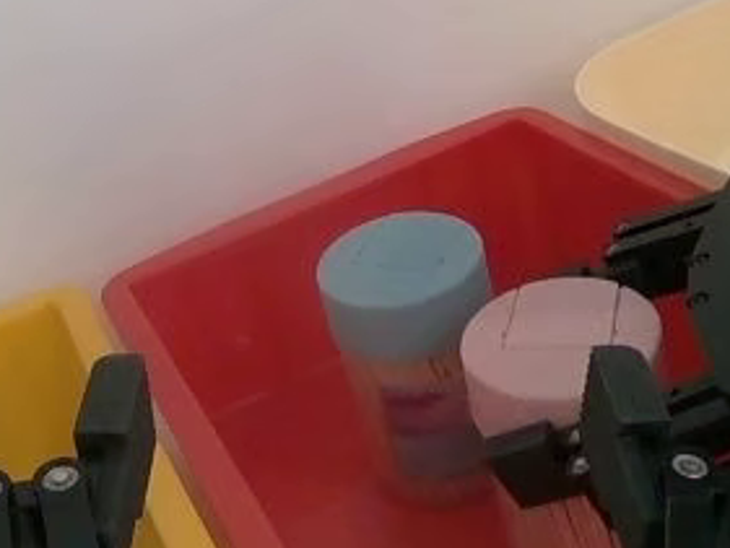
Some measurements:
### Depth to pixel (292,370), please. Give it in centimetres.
39.1

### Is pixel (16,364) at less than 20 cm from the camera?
no

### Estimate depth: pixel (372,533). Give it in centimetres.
32.7

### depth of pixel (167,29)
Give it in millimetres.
364

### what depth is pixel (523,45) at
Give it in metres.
0.435

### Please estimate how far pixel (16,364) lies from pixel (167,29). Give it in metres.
0.131

